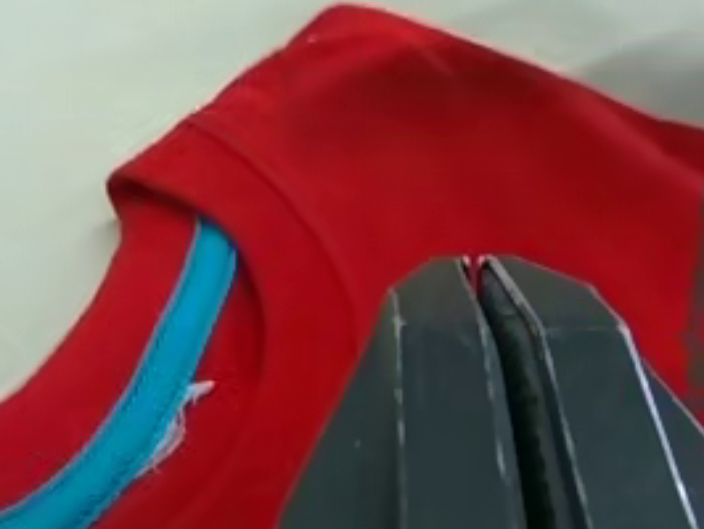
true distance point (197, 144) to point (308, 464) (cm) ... 16.0
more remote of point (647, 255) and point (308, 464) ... point (647, 255)
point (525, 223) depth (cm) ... 21.3
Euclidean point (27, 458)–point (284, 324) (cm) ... 4.8
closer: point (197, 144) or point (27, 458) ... point (27, 458)
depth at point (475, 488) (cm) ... 6.4
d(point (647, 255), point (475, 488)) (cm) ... 15.4
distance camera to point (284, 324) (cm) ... 18.6
